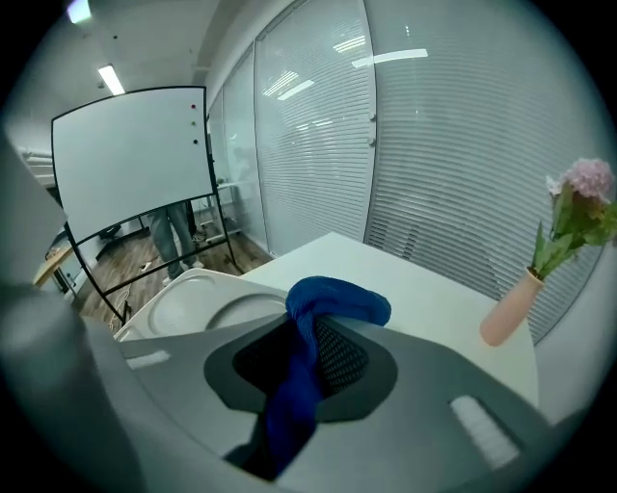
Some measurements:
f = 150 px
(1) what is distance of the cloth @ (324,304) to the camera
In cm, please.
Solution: It's roughly 9.8 centimetres from the lens.
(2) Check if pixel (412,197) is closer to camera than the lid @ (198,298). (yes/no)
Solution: No
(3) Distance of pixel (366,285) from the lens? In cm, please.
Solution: 27.9 centimetres, roughly.
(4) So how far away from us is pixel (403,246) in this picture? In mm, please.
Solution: The camera is 574 millimetres from pixel (403,246).
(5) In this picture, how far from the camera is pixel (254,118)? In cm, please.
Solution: 102.0 centimetres.
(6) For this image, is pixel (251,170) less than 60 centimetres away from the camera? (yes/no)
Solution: No
